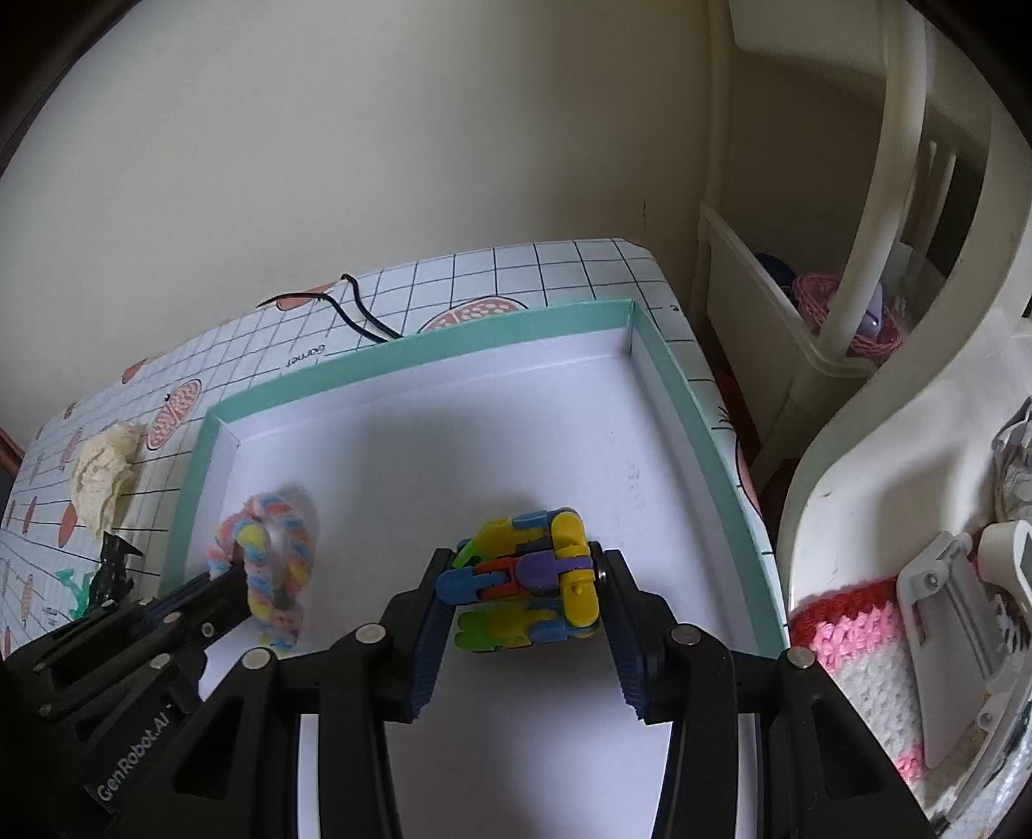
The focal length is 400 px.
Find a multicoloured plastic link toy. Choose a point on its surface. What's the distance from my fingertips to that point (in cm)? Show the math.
Where the fingertips would meet: pixel (526, 564), depth ≈ 12.9 cm
Multicoloured plastic link toy: pixel (532, 560), depth ≈ 9.5 cm
Ahead = object depth − fingertip depth = 9.5 − 12.9 = -3.4 cm
Right of the fingertips ≈ 0.1 cm
Down from the fingertips ≈ -1.1 cm
Total distance = √(ahead² + right² + down²) = √((-3.4)² + 0.1² + (-1.1)²) = 3.6 cm
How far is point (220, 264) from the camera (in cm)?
29.6
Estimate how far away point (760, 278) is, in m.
0.200
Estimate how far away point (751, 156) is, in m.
0.221
